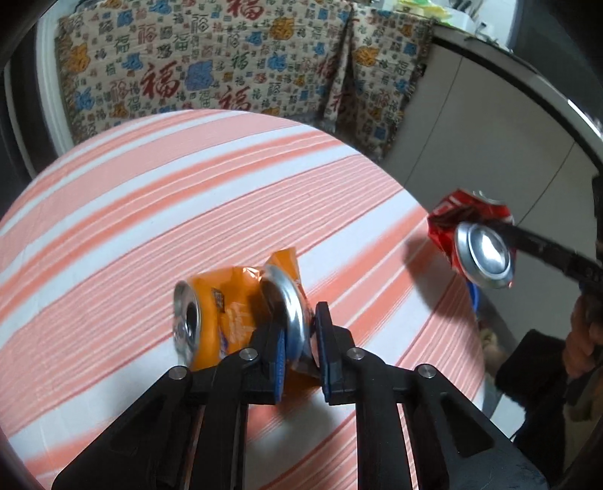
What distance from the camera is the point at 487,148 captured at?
488 mm

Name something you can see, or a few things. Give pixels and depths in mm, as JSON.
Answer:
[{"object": "striped table", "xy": [150, 189], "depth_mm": 210}, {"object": "crushed orange can", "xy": [226, 309], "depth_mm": 104}, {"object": "red can", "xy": [471, 234], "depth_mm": 141}]

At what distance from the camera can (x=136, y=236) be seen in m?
0.173

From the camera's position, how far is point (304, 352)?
3.64 inches

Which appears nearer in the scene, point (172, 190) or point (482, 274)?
point (482, 274)

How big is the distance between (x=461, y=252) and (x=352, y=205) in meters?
0.130

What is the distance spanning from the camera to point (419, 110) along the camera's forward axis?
0.633 meters

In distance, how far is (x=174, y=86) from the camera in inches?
19.35

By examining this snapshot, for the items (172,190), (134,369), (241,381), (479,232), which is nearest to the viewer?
(241,381)

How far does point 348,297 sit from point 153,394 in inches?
5.88

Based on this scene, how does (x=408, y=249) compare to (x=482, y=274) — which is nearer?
(x=482, y=274)

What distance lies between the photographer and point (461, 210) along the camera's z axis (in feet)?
0.494

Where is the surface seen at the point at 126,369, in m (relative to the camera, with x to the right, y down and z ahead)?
(-0.119, 0.082, 0.109)

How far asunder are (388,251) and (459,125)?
2.192 ft

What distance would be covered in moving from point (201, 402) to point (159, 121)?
0.429 meters

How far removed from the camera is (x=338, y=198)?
245mm

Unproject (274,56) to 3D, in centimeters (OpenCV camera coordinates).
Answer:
(-9.0, -65.3, 58.3)

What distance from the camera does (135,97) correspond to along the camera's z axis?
0.438 metres
